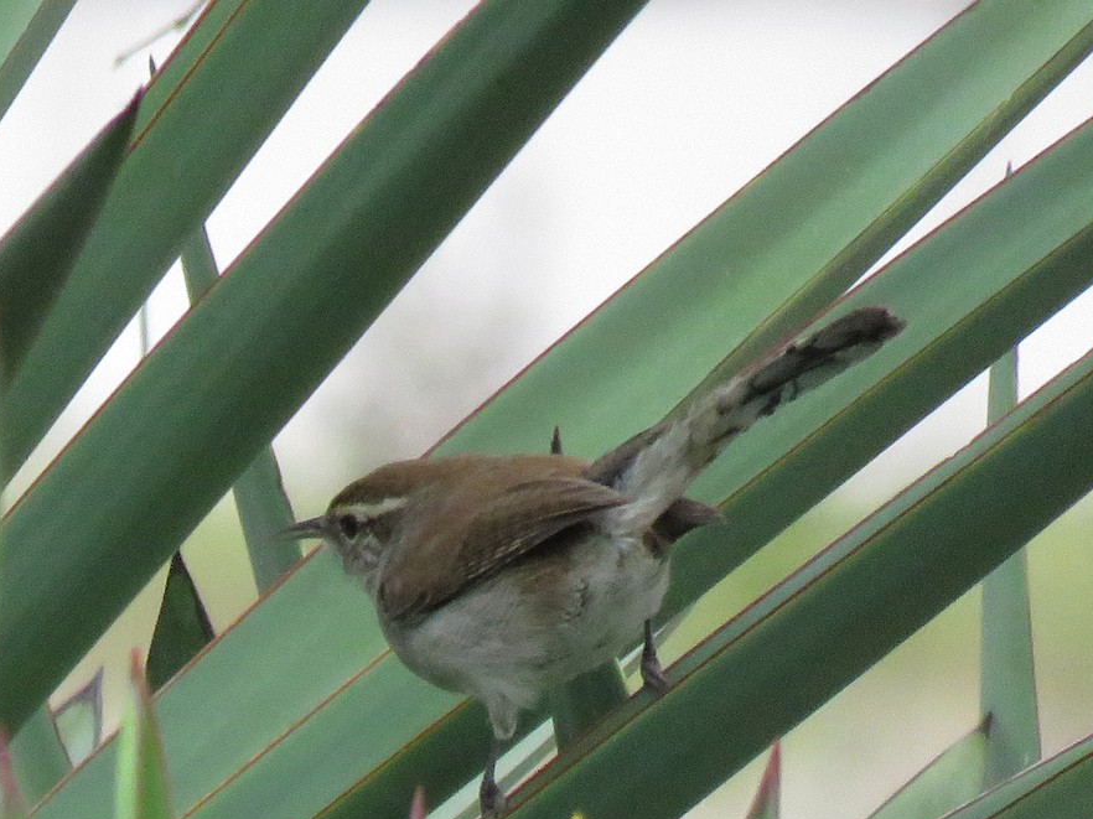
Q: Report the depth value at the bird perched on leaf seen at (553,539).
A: 57.2 cm
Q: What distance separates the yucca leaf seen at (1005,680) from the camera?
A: 49.7 cm
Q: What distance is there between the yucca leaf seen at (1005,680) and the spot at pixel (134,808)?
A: 23.1 cm
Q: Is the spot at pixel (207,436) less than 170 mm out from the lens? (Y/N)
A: N
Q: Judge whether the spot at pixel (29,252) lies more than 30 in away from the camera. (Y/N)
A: N
